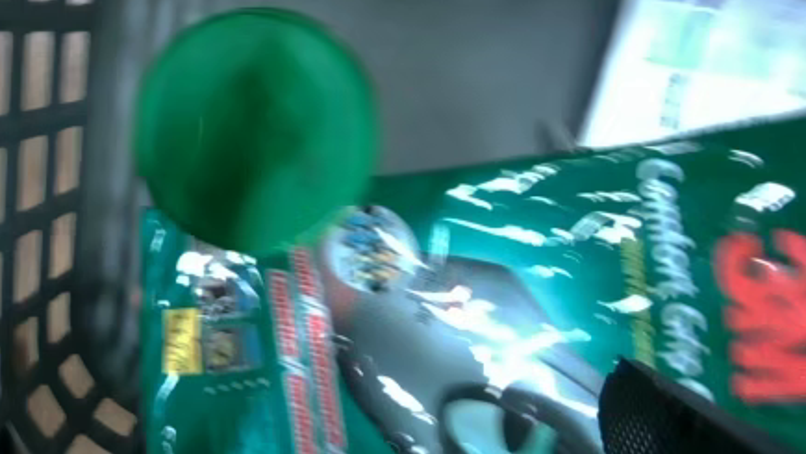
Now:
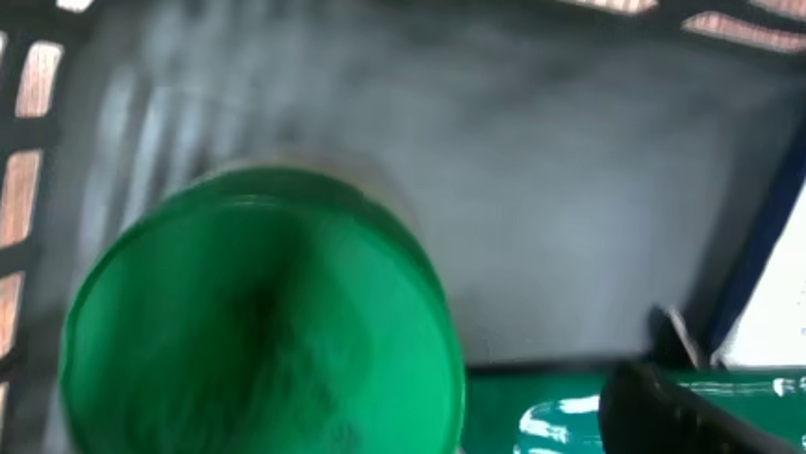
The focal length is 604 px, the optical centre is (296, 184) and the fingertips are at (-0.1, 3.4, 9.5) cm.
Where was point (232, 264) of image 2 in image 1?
[232, 59]
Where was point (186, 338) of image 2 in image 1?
[207, 109]
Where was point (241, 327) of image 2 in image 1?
[239, 97]
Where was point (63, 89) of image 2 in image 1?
out of view
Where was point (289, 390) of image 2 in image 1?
[271, 133]
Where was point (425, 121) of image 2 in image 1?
out of view
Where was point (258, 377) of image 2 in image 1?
[253, 128]
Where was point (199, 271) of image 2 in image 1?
[212, 66]
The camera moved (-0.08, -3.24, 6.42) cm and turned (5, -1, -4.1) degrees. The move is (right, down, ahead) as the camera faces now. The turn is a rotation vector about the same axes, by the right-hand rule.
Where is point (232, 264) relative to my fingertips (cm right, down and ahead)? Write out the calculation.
Match in image 1: (232, 59)
Lens distortion: small
Without the rotation = (232, 59) rotated by (-5, 1, 4.1) degrees = (251, 109)
Parallax in y = 109 − 264 = -155 px
Pixels from centre = 109 − 184 = -75 px
Depth = (focal length × move down − pixels from centre × move ahead) / parallax = (604 × (-3.24) − (-75) × 6.42) / (-155) = (-1956.96 − (-481.5)) / (-155) = -1475.46 / (-155) = 9.5 cm
Right of the camera = (x − centre x) × depth / focal length = (232 − 296) × 9.5 / 604 = -1.0 cm
Down from the camera = (y − centre y) × depth / focal length = (264 − 184) × 9.5 / 604 = 1.3 cm
Offset = (right, down, depth) − fingertips = (-1.0, 1.3, 9.5) − (-0.1, 3.4, 9.5) = (-0.9, -2.1, 0.0) cm
If I closed now, would that point be between the fingertips? no
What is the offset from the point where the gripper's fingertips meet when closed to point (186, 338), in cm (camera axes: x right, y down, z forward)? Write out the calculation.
Match in image 1: (207, 109)
Lens distortion: small
Without the rotation = (207, 109) rotated by (-5, 1, 4.1) degrees = (222, 156)
Parallax in y = 156 − 338 = -182 px
Pixels from centre = 156 − 184 = -28 px
Depth = (focal length × move down − pixels from centre × move ahead) / parallax = (604 × (-3.24) − (-28) × 6.42) / (-182) = (-1956.96 − (-179.76)) / (-182) = -1777.2 / (-182) = 9.8 cm
Right of the camera = (x − centre x) × depth / focal length = (186 − 296) × 9.8 / 604 = -1.8 cm
Down from the camera = (y − centre y) × depth / focal length = (338 − 184) × 9.8 / 604 = 2.5 cm
Offset = (right, down, depth) − fingertips = (-1.8, 2.5, 9.8) − (-0.1, 3.4, 9.5) = (-1.7, -0.9, 0.3) cm
If I closed now, would that point be between the fingertips? maybe
